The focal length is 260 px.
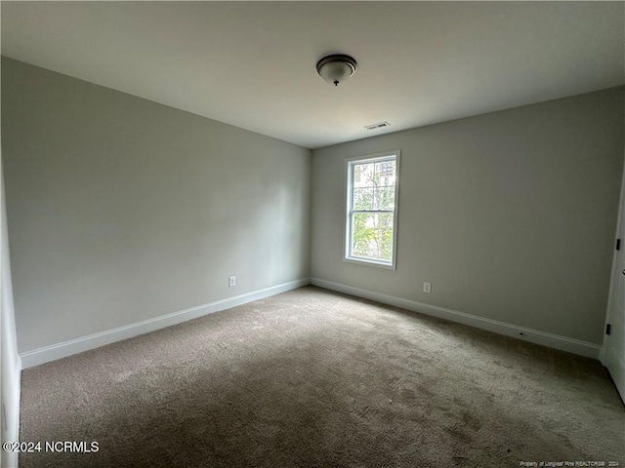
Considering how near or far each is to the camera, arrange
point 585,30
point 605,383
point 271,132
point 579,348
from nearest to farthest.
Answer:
point 585,30 < point 605,383 < point 579,348 < point 271,132

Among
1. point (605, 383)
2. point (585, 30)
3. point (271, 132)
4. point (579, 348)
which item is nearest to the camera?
point (585, 30)

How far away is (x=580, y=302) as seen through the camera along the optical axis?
247cm

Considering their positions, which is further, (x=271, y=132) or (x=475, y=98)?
(x=271, y=132)

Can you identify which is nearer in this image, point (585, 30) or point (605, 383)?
point (585, 30)

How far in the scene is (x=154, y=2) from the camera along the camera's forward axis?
1.46 meters

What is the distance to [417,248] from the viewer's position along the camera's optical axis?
11.6ft

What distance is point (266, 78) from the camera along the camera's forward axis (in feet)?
7.38

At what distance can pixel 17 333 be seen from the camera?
6.85ft

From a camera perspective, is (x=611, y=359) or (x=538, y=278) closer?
(x=611, y=359)

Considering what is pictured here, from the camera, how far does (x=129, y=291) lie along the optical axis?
8.82ft

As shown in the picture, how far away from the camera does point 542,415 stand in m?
1.73

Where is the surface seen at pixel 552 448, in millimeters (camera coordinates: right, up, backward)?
(1373, -1233, -1479)

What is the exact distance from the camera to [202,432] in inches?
61.4

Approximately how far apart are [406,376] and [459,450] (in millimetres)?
669

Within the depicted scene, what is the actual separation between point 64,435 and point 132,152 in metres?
2.33

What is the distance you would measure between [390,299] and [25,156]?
4.19 m

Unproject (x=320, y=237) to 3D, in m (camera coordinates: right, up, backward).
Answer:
(0.15, -0.06, -4.65)

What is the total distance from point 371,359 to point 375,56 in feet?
8.25

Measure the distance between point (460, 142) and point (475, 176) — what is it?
458mm

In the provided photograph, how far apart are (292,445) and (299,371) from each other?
0.68 m

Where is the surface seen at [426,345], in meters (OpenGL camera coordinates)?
(1.16, -1.14, -2.64)

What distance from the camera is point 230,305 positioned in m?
3.60
